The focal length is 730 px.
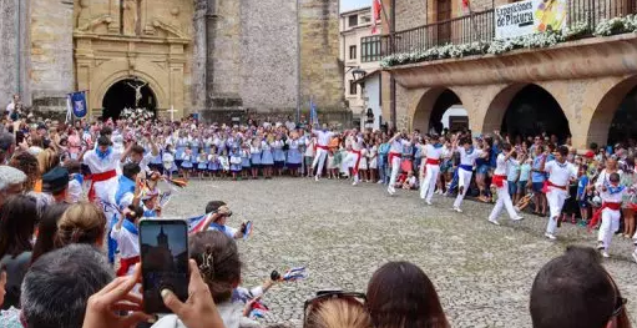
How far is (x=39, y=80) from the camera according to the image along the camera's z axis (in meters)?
28.2

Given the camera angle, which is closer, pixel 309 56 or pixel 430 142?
pixel 430 142

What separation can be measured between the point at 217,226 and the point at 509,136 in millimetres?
18302

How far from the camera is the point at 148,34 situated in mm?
32131

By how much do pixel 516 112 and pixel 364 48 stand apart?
37.4 m

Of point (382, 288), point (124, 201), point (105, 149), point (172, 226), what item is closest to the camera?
point (172, 226)

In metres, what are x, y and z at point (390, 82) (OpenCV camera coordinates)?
(2.73, -3.07, 27.82)

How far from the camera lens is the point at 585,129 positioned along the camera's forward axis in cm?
1883

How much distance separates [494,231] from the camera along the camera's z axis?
1499cm

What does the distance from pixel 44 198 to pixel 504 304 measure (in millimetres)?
5603

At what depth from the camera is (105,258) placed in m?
3.08

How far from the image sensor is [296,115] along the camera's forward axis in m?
35.6

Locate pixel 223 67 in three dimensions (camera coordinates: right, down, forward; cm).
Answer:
(-428, -433, 3286)

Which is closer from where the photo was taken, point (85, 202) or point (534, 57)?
point (85, 202)

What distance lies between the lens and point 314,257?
11769mm

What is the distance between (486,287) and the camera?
9.97m

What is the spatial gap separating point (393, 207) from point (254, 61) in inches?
702

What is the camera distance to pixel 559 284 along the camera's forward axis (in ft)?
8.57

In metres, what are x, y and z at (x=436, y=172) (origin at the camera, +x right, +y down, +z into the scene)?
(3.06, 0.22, 19.11)

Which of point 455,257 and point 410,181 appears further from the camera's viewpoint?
point 410,181

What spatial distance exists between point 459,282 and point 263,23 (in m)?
26.1

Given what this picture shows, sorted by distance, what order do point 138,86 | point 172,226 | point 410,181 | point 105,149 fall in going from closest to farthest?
point 172,226 → point 105,149 → point 410,181 → point 138,86

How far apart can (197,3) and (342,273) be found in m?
24.5
